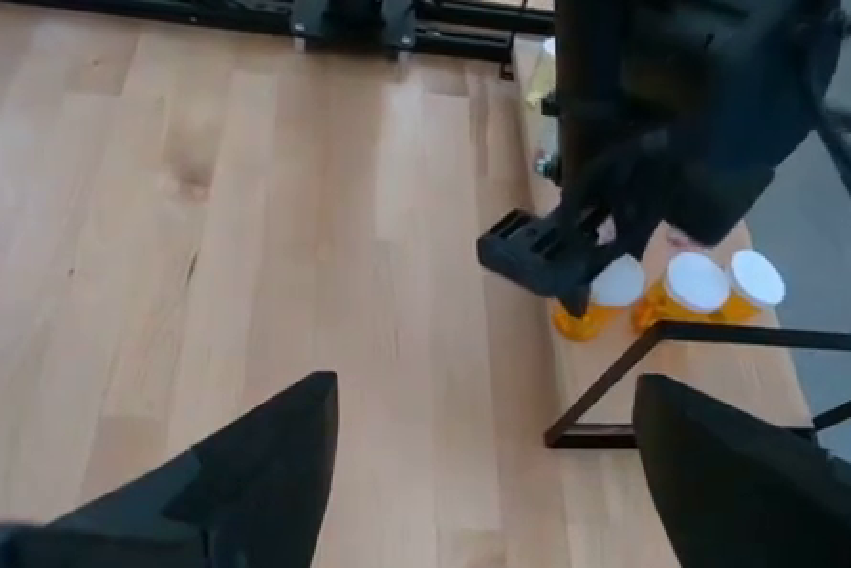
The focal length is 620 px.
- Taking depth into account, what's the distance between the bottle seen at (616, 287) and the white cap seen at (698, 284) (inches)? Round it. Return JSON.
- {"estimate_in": 3}
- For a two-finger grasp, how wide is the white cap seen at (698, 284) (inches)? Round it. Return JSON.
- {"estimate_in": 2}
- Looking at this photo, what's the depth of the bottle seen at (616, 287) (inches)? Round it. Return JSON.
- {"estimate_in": 16}
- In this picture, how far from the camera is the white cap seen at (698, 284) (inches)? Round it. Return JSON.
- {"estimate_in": 17}
